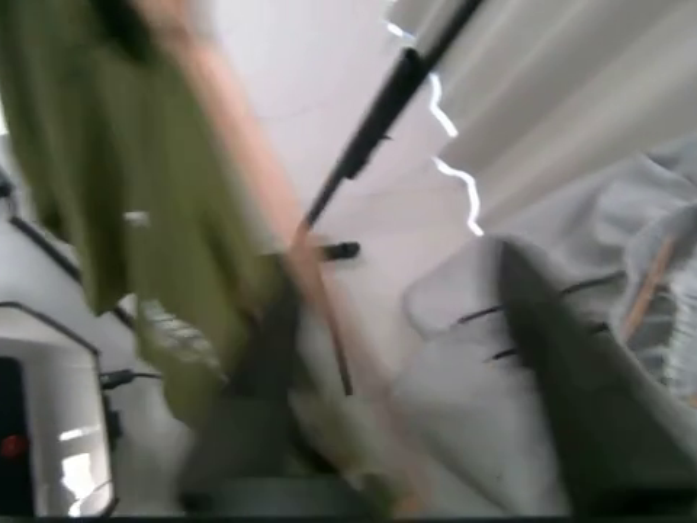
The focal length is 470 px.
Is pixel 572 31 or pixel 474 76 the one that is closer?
pixel 572 31

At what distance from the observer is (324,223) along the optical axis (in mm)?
1335

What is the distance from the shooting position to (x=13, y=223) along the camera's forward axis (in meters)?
1.041

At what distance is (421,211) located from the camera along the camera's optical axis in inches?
57.58

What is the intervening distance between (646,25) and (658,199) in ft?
2.411

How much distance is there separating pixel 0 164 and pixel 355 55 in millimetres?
1043

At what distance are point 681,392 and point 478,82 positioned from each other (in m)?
1.233

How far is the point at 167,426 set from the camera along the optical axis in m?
1.017

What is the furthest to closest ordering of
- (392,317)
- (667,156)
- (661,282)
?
(392,317) > (667,156) > (661,282)

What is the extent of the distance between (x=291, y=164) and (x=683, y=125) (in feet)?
3.065

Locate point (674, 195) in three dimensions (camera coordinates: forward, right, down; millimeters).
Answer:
(371, 265, -54)

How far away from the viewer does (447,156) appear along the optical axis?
1.502 meters

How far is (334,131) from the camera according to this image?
1436mm

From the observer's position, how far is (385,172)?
146.2cm

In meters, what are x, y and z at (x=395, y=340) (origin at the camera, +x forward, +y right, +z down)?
(1.295, 0.130, 0.218)

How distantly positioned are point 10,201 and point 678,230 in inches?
47.96

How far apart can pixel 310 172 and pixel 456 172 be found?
49.8 cm

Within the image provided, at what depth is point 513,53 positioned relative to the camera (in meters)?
1.198

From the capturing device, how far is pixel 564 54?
105.4 centimetres

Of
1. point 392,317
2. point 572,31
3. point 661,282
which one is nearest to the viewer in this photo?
point 661,282

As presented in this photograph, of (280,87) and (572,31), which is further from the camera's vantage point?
(280,87)

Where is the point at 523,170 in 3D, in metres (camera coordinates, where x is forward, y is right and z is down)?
(1.283, 0.482, -0.250)

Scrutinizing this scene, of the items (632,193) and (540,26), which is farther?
(540,26)
